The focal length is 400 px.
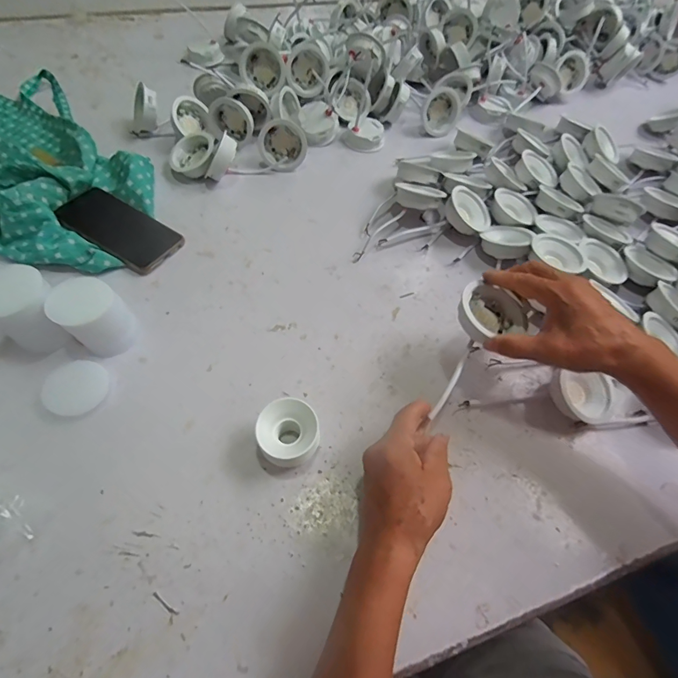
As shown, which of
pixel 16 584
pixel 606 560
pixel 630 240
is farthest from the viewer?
pixel 630 240

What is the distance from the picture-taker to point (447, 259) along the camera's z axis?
553 mm

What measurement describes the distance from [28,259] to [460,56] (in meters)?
0.76

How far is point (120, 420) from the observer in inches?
16.02

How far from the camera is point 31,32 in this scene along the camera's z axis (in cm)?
78.6

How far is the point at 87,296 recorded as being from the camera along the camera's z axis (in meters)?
0.41

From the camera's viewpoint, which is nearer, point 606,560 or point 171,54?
point 606,560

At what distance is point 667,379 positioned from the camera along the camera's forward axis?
1.058 ft

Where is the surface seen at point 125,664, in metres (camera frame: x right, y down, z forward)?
(-0.164, 0.250, 0.310)

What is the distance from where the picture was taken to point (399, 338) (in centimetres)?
48.2

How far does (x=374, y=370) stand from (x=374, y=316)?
7.5 centimetres

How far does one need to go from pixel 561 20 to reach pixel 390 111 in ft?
1.50

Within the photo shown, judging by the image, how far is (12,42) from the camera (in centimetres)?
76.1

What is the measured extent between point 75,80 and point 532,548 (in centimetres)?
97.0

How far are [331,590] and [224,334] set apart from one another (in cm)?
28.3

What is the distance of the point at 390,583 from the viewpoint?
280 mm

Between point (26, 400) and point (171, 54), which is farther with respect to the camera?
point (171, 54)

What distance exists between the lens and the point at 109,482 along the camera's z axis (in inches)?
14.80

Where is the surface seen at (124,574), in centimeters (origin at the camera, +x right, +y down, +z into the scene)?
(-18.1, 19.9, 34.1)

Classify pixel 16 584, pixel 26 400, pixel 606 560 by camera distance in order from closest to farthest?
1. pixel 16 584
2. pixel 606 560
3. pixel 26 400

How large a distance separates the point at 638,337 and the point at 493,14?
75.6 centimetres

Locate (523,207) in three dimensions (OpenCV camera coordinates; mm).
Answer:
(271, -194, 595)
